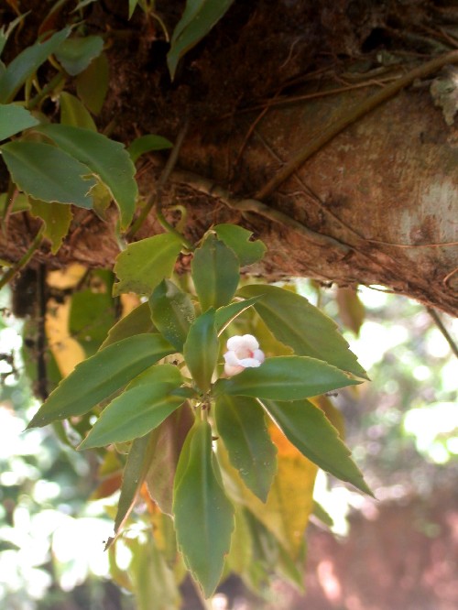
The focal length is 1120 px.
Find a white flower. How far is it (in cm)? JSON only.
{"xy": [242, 354], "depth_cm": 45.2}
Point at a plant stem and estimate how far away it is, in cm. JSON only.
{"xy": [158, 195], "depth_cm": 55.8}
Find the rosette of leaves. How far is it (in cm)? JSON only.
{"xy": [213, 414], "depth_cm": 45.6}
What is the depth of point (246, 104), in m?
0.564
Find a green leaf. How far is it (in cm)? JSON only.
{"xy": [202, 511], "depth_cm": 42.7}
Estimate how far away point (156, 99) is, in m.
0.580
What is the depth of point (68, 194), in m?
0.485
